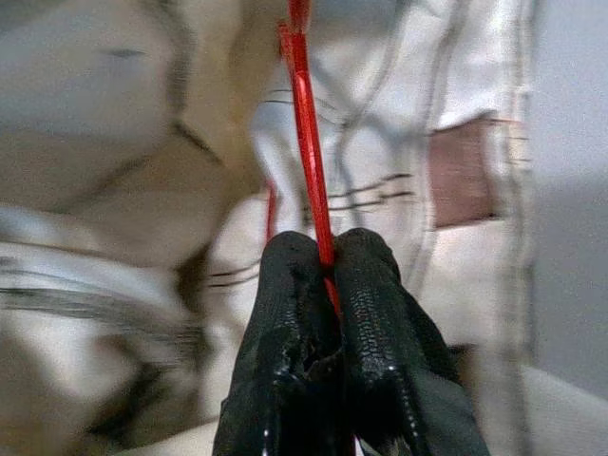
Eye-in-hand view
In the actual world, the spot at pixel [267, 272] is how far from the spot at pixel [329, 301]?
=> 15 millimeters.
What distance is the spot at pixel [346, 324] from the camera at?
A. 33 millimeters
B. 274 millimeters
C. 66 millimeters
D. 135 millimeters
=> C.
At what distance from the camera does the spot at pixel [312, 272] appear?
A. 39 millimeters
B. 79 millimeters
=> B.
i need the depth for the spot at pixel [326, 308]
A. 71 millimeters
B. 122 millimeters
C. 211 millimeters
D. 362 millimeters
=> A.
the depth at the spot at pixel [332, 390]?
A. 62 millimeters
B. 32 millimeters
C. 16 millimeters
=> A.
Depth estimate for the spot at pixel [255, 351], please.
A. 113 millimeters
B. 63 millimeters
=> B.
